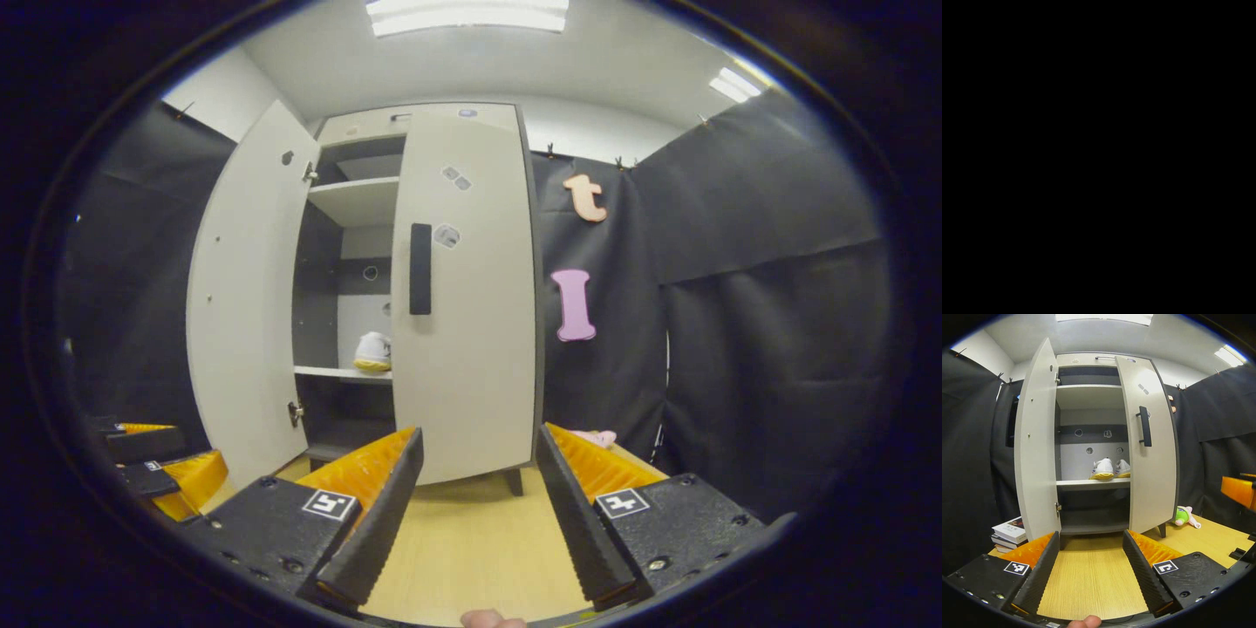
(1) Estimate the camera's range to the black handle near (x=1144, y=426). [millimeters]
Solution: Approx. 404 millimetres.
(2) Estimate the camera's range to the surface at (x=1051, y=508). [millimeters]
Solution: Approx. 395 millimetres.
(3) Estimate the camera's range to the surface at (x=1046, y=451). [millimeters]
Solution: Approx. 378 millimetres.
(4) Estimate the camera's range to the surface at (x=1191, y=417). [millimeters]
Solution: Approx. 1008 millimetres.
